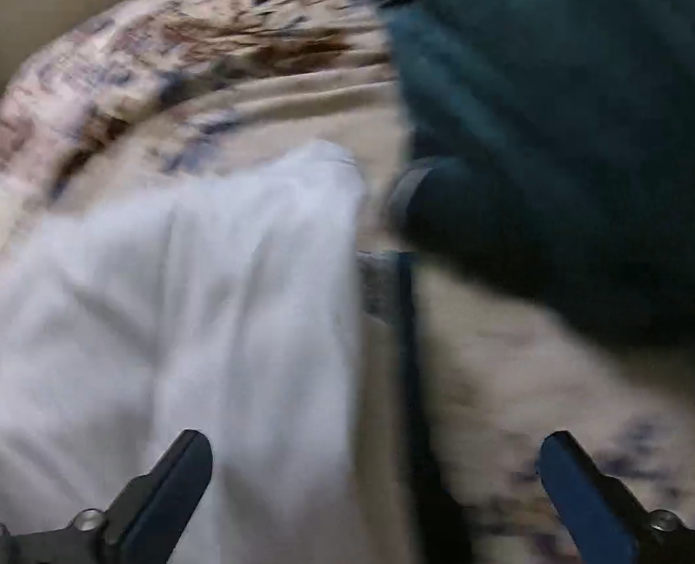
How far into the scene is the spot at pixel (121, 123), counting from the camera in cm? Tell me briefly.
Looks like 50.7 centimeters.

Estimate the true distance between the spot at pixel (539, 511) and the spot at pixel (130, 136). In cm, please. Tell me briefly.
I get 65.2 centimeters.

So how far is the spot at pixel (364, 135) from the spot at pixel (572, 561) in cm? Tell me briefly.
Close to 46.0 centimeters.

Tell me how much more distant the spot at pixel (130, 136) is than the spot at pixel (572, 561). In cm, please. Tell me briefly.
About 29.0 centimeters.

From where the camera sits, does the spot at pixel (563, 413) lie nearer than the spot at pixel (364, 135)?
yes

